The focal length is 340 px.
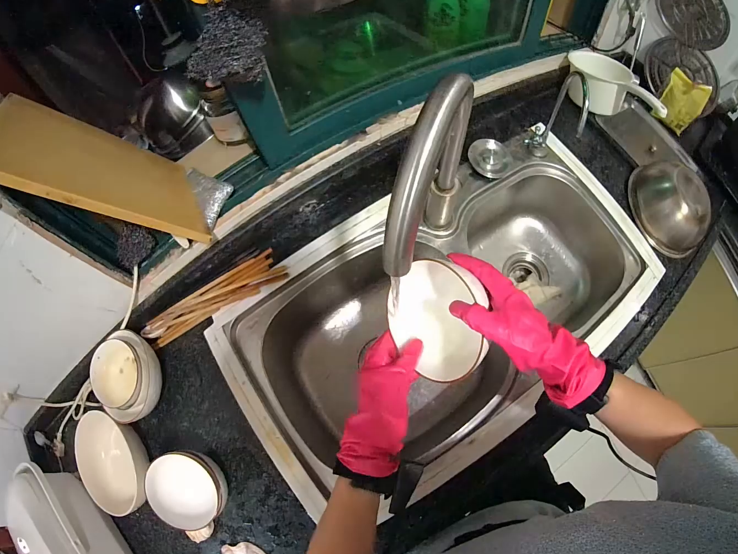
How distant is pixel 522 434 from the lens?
423 millimetres

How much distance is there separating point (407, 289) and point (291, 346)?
30.4 cm

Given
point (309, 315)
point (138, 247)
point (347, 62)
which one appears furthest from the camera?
point (309, 315)

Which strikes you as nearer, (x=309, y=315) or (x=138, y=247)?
(x=138, y=247)

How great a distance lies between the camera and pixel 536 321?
1.035 feet

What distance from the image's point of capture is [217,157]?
0.530 metres

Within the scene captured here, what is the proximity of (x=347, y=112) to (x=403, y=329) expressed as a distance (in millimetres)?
340

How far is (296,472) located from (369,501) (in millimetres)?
156

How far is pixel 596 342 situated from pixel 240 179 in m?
0.632

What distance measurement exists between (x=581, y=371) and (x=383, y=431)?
0.226 m

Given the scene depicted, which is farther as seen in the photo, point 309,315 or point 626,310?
point 309,315

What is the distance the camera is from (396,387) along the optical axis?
0.393 m

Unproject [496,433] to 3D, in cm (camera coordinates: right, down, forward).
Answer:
(18.1, 22.7, 42.8)

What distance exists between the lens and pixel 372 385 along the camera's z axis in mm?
390

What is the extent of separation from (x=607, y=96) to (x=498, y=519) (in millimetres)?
845

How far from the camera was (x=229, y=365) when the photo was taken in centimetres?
49.1

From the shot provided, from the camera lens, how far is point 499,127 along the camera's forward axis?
607mm

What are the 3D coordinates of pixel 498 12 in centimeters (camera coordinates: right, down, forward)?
(30.2, -67.5, 61.3)

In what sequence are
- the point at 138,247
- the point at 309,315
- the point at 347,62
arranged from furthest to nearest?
the point at 309,315 > the point at 347,62 > the point at 138,247

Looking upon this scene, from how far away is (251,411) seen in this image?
0.465 m

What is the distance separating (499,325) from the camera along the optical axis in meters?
0.316

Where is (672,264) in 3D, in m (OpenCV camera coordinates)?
(0.609, -0.032, 0.479)

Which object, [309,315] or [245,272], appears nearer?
[245,272]
